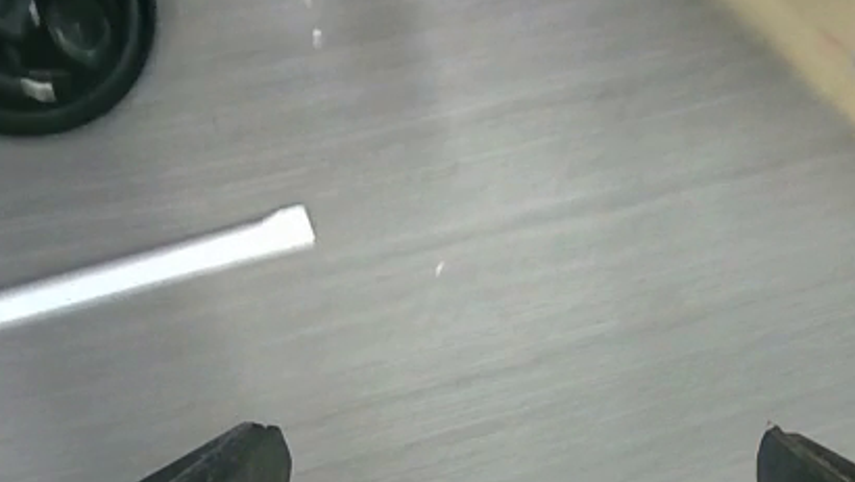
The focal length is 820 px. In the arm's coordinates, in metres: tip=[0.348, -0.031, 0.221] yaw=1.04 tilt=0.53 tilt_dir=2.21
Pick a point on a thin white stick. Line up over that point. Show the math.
Thin white stick: at (284, 230)
Spot straight below the gripper: (413, 196)
Error right in the picture ≈ -0.052 m
Error up in the picture ≈ -0.011 m
Picture right, in the arm's axes = (cos(yaw), sin(yaw)) = (cos(1.04), sin(1.04)) = (0.506, 0.862)
Picture up, in the arm's axes = (-sin(yaw), cos(yaw)) = (-0.862, 0.506)
Move = error right × picture right + error up × picture up = -0.052 × (0.506, 0.862) + (-0.011) × (-0.862, 0.506) = (-0.017, -0.050) m
Goal = tip + move = (0.348, -0.031) + (-0.017, -0.050) = (0.331, -0.081) m
Length of the move = √((-0.017)² + (-0.050)²) = 0.053 m
Lined up already (within 0.02 m)? 0.053 ≥ 0.02, so no
